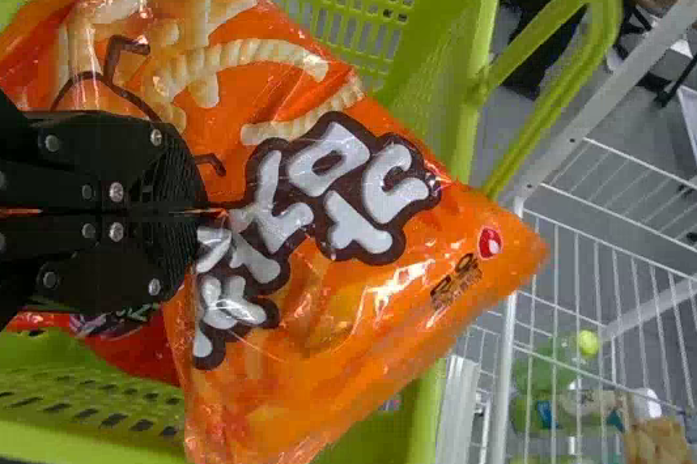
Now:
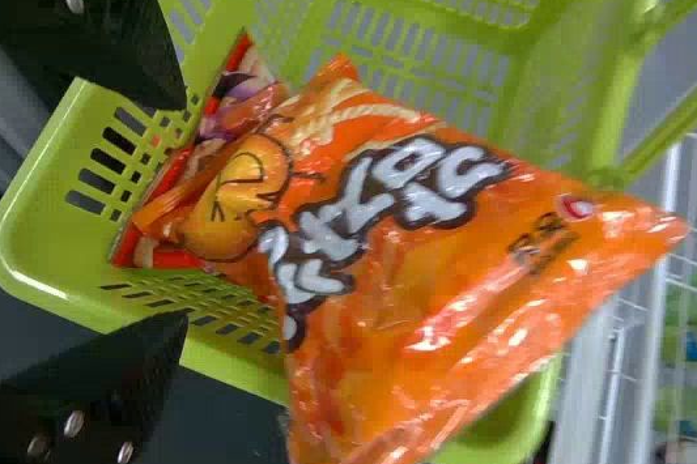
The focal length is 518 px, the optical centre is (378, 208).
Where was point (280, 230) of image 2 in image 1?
moved
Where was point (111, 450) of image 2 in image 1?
on the gripper
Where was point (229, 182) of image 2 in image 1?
moved
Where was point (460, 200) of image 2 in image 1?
moved
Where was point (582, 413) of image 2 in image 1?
out of view
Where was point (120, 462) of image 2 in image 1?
on the gripper
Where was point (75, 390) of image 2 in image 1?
on the gripper
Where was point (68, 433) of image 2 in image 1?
on the gripper
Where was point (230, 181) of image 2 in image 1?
moved
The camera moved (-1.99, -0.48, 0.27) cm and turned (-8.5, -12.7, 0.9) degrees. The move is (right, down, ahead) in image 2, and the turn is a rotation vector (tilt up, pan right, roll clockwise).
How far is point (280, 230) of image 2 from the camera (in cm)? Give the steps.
Match in image 1: it moved, so can't triangulate
Estimated depth ≈ 22.9 cm
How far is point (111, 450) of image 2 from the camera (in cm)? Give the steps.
Match in image 1: it moves with the camera, so can't triangulate
Estimated depth ≈ 12.4 cm
